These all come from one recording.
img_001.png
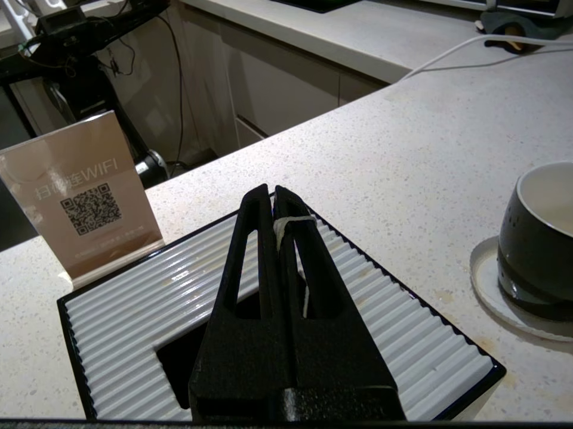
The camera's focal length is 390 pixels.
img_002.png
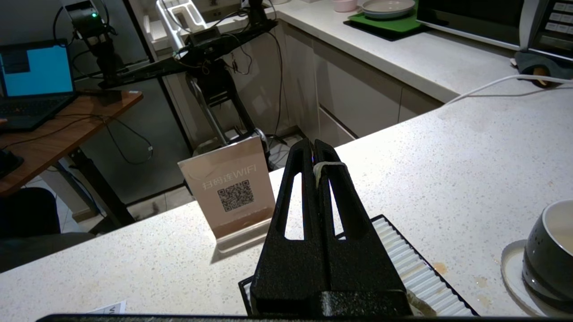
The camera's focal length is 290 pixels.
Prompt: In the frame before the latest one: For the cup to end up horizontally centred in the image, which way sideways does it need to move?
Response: Left

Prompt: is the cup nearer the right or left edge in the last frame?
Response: Right

